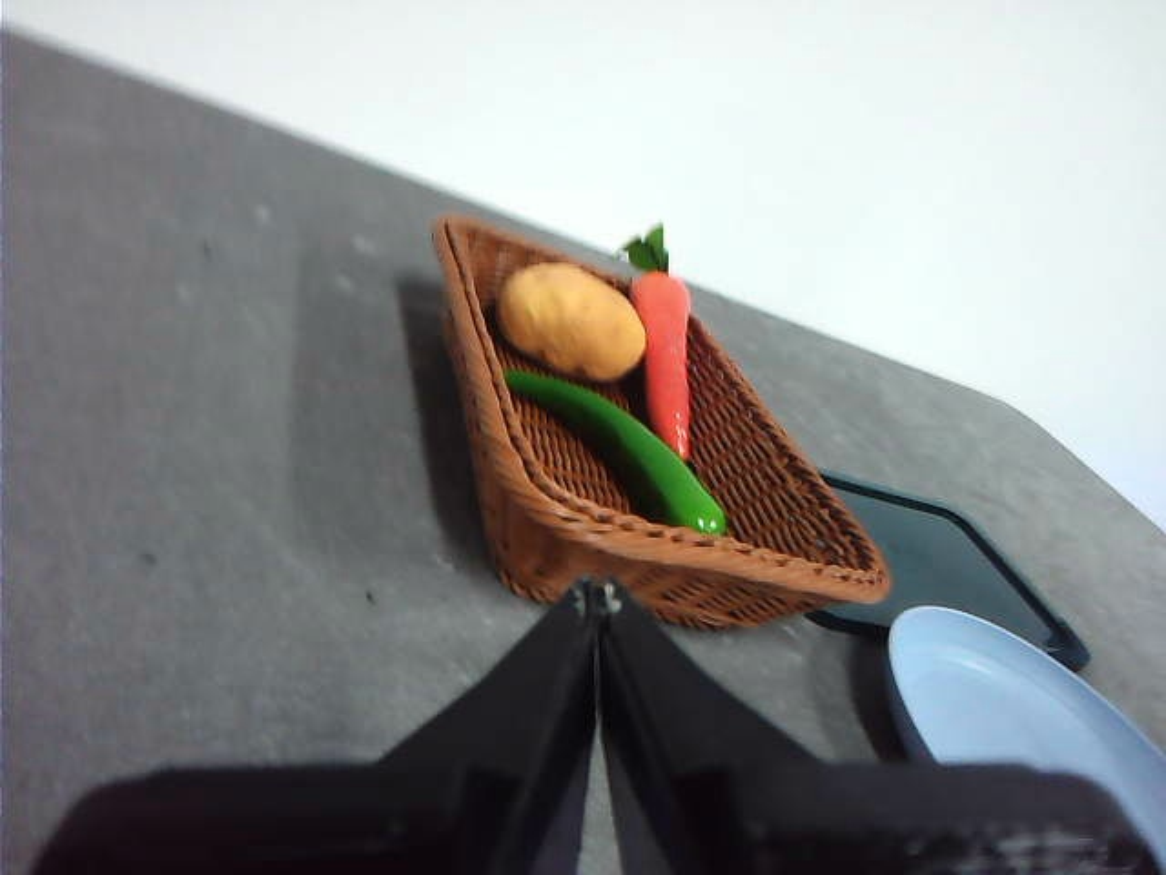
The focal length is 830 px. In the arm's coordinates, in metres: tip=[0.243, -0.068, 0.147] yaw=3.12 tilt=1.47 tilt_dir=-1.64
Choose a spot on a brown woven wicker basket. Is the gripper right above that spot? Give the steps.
Brown woven wicker basket: pixel (549, 529)
Spot straight below the gripper: below the picture
Offset right in the picture: about 0.020 m
Offset up in the picture: about 0.139 m
Picture right, in the arm's axes = (cos(yaw), sin(yaw)) = (cos(3.12), sin(3.12)) = (-1.000, 0.022)
Picture up, in the arm's axes = (-sin(yaw), cos(yaw)) = (-0.022, -1.000)
Move = offset right * picture right + offset up * picture up = 0.020 * (-1.000, 0.022) + 0.139 * (-0.022, -1.000) = (-0.023, -0.139) m
New position = tip + move = (0.243, -0.068) + (-0.023, -0.139) = (0.220, -0.207) m
Length of the move = sqrt((-0.023)^2 + (-0.139)^2) = 0.141 m
Lined up (within 0.02 m)? 0.141 >= 0.02, so no
